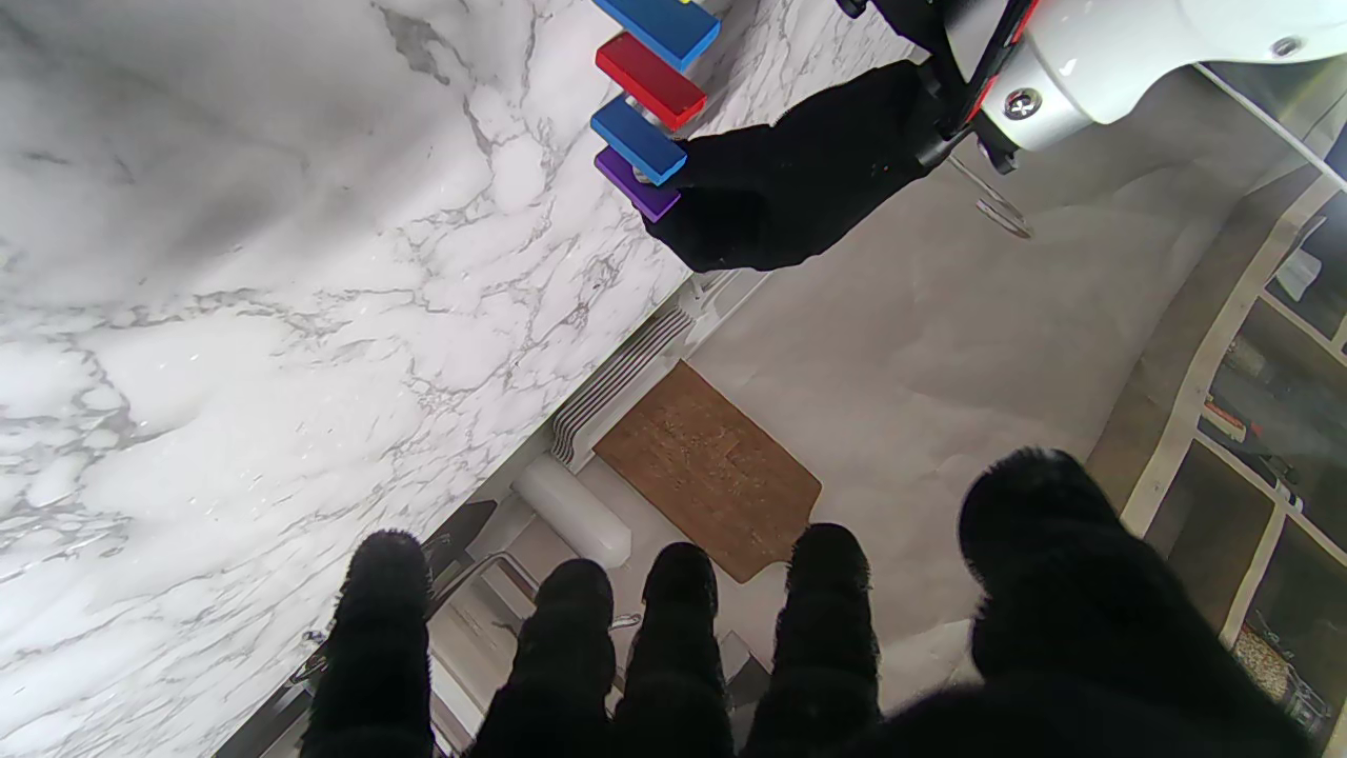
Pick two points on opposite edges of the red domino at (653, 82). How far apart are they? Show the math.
Actual span: about 4.5 cm
Edges: (607, 42), (692, 116)
Apparent span = sqrt((692 - 607)^2 + (116 - 42)^2) = 113 px
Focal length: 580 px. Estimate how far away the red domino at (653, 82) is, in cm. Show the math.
Depth = focal length * actual span / apparent span = 580 * 4.5 / 113 = 23.1 cm
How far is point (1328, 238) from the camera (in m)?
0.791
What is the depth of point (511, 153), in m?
0.230
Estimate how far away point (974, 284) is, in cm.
81.2
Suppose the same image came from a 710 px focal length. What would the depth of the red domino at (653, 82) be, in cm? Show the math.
Depth = focal length * actual span / apparent span = 710 * 4.5 / 113 = 28.3 cm
